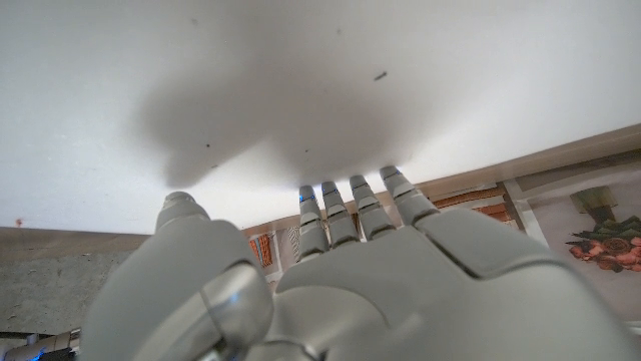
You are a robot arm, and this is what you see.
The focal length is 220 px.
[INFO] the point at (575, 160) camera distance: 13.9 in
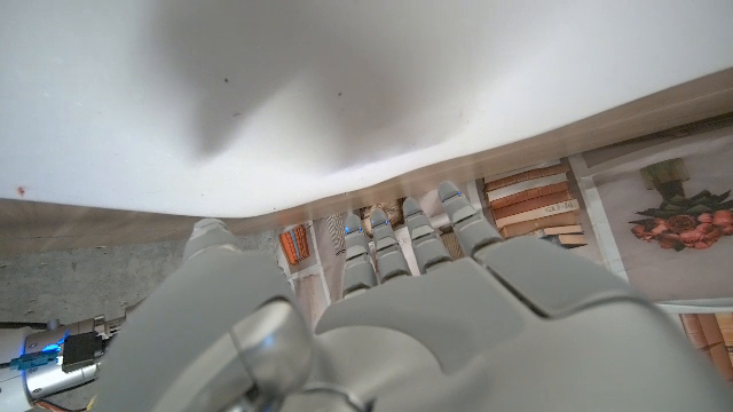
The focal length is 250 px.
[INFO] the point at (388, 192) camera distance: 21.1 in
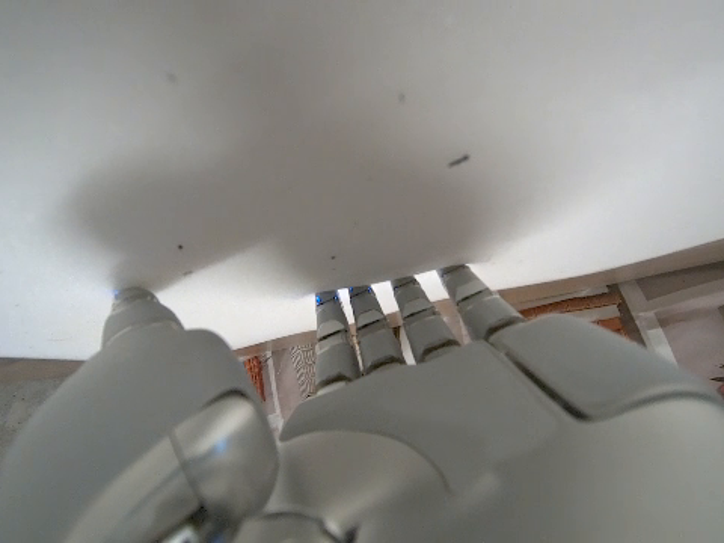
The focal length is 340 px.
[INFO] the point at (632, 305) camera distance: 17.8 in
